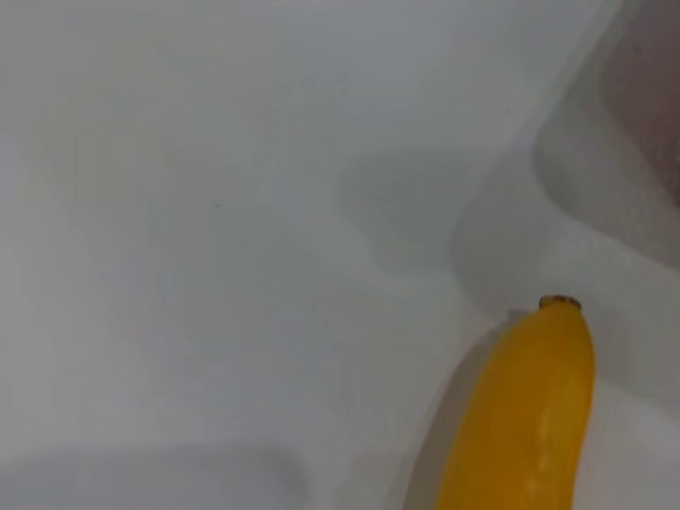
Is the spot at (260, 300) at less than 50 cm from the camera?
Answer: Yes
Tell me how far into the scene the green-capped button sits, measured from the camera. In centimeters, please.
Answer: I don't see the green-capped button anywhere in the frame.
What is the distance between the spot at (449, 21) and the spot at (210, 130), measured point to point in centimeters?
Answer: Approximately 13.3 cm
At which pixel can you see the banana, and how far away, in centimeters?
Answer: (526, 424), 20.3 cm
